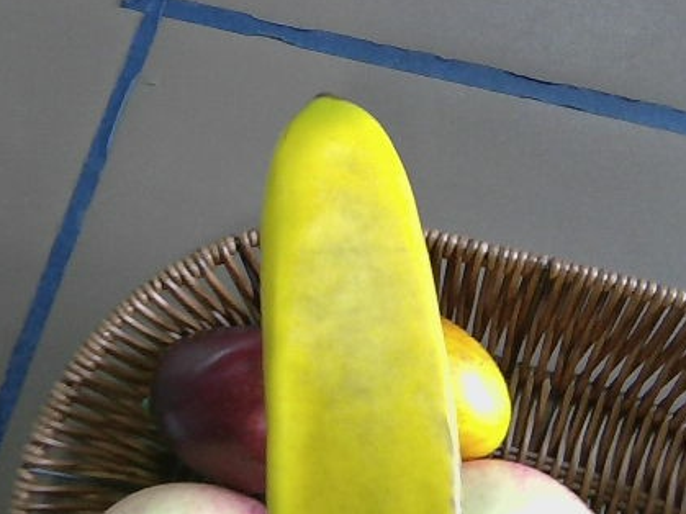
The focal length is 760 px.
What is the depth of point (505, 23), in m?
0.321
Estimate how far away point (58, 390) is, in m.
0.273
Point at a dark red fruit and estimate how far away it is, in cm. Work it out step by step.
Pixel: (207, 392)
Edges: (208, 331), (208, 477)
Apparent size = 477 - 331 = 146 px
Physical size ≈ 4.9 cm
Distance from the camera = focal length · physical size / apparent size = 760 · 4.9 / 146 = 25.5 cm
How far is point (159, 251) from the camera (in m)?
0.327
